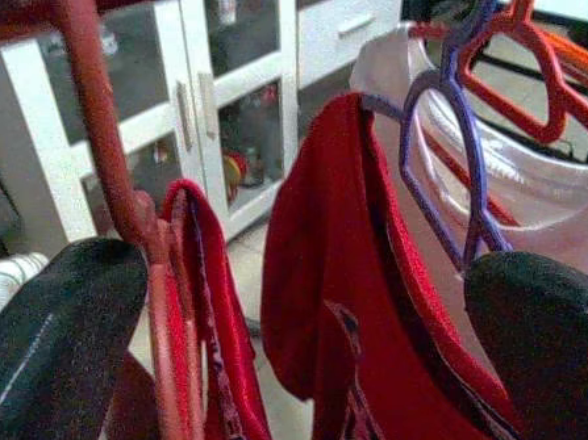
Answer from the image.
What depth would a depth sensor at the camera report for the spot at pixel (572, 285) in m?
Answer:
0.080m
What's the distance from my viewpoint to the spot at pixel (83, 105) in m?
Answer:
0.083m
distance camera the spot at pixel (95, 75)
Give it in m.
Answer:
0.084m
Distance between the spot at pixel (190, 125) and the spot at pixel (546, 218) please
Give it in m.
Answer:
0.859m
